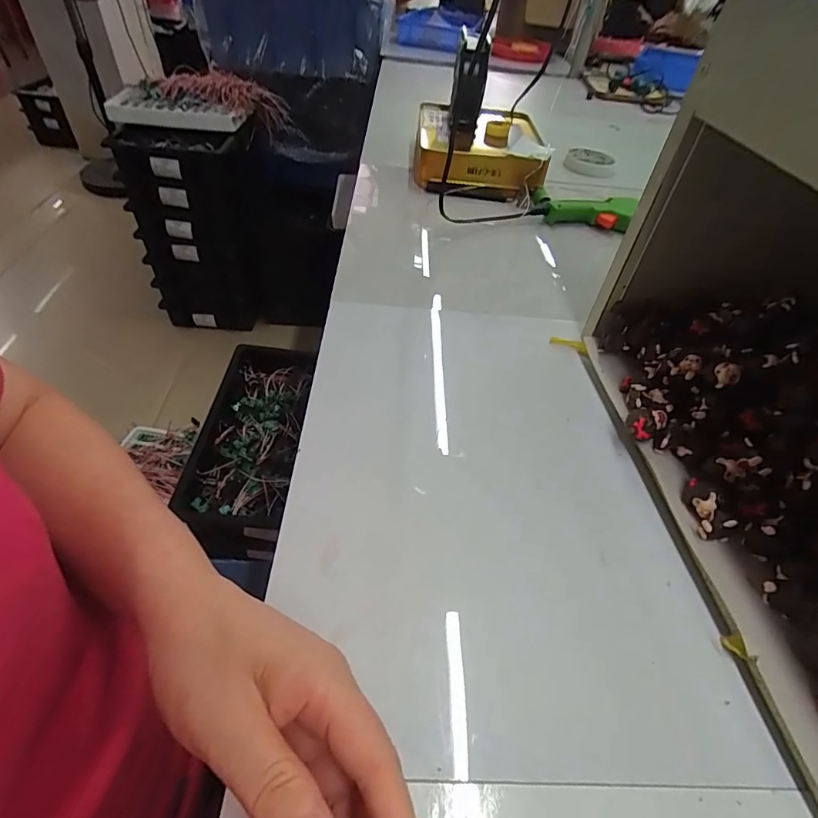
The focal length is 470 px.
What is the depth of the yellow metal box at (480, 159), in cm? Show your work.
Opposite edges: (414, 145), (550, 160)
Physical span ≈ 23.2 cm
Span in the image = √((550 - 414)² + (160 - 145)²) = 137 px
Distance = focal length × physical span / span in the image = 470 × 23.2 / 137 = 79.6 cm
